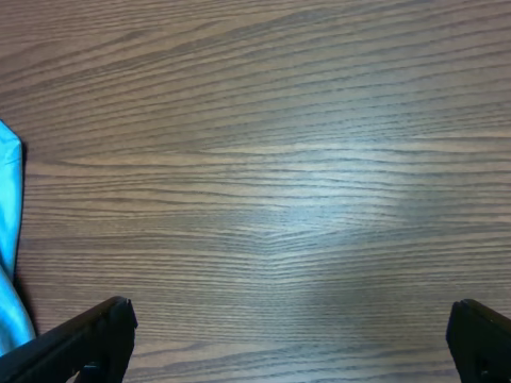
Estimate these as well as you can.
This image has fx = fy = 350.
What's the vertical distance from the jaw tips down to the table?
18.8 centimeters
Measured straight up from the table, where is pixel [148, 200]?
0.0 centimeters
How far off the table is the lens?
28.4 centimeters
